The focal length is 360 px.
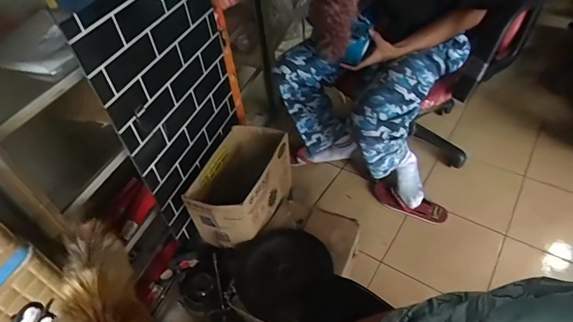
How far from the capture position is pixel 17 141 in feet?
3.681

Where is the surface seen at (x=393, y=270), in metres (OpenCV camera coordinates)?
(0.344, 0.354, 1.171)

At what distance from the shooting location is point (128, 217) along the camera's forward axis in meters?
1.264

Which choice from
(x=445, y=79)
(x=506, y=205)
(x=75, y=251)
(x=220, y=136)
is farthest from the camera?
(x=506, y=205)

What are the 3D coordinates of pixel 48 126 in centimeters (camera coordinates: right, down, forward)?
(-76.0, -11.1, 115.9)

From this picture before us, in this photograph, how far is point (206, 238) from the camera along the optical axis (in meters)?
1.164

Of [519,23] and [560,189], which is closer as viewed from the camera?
[519,23]

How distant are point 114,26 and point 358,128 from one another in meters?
0.640

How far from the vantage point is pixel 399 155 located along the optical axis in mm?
1185

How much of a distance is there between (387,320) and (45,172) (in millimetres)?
1207

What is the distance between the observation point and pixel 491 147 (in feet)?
4.501

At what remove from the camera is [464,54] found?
1128 mm

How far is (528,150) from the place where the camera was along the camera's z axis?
1.343 metres

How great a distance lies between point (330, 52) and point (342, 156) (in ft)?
2.196

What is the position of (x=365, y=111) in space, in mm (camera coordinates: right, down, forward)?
(217, -136, 994)

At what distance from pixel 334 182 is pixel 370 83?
0.527 m

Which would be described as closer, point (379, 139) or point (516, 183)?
point (379, 139)

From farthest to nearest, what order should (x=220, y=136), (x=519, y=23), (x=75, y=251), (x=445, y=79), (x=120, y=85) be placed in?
(x=220, y=136) > (x=445, y=79) > (x=519, y=23) > (x=120, y=85) > (x=75, y=251)

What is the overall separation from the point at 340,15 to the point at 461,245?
0.860 metres

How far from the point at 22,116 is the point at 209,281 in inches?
25.96

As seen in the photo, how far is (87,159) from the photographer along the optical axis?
126.0cm

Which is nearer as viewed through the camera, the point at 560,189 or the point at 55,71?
the point at 55,71

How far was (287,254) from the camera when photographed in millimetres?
1146
